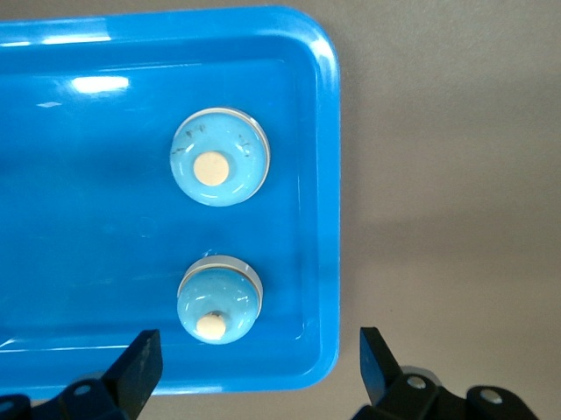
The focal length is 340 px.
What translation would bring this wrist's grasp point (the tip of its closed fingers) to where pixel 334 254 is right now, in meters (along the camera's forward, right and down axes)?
(0.059, 0.045, -0.032)

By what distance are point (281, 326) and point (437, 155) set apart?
0.176 meters

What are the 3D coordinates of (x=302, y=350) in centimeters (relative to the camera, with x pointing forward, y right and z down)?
(26.6, 1.6, 11.0)

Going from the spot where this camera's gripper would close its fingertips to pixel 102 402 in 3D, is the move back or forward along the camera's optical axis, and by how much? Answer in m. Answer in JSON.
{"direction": "back", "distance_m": 0.067}

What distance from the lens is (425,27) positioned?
0.680ft

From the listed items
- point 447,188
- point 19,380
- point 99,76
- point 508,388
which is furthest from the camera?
point 508,388

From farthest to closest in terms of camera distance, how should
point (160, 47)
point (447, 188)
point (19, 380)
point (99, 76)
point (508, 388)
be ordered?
1. point (508, 388)
2. point (19, 380)
3. point (447, 188)
4. point (99, 76)
5. point (160, 47)

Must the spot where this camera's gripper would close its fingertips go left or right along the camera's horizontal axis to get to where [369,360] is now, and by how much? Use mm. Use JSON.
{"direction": "right", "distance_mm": 45}

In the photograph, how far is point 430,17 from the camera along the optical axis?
8.08 inches

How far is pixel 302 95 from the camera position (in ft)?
0.695

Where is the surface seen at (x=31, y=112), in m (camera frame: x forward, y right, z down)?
(0.221, -0.166, -0.065)

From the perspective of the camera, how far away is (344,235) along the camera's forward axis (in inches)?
9.95

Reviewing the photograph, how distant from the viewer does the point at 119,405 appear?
0.365 ft

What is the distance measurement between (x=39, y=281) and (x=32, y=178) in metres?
0.085

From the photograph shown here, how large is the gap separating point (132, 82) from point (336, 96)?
0.426 ft

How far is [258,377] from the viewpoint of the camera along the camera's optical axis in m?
0.260

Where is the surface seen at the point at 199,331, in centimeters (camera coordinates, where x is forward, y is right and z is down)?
(22.6, -5.6, 8.0)

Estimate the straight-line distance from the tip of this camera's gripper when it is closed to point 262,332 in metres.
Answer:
0.120

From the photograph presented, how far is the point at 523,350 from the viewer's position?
0.945 ft

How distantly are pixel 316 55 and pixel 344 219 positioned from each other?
4.51 inches

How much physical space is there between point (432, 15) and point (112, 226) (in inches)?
10.10

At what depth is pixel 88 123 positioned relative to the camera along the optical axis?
224 mm

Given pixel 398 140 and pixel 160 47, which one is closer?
pixel 160 47

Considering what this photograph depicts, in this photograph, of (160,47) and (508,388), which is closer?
(160,47)

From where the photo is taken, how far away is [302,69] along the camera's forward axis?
20.2cm

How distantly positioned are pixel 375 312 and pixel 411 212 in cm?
8.9

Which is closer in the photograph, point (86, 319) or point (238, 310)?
point (238, 310)
